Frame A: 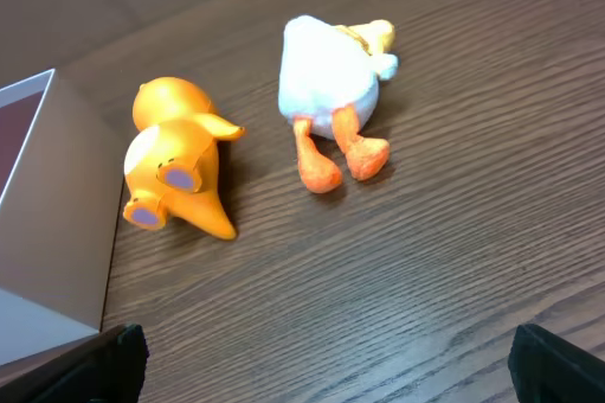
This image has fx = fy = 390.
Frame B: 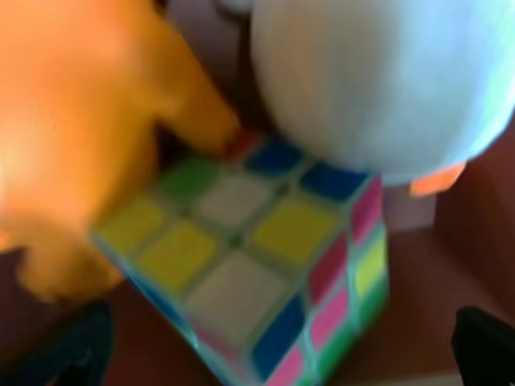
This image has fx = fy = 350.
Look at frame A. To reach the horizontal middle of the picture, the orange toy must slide right.
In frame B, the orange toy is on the left.
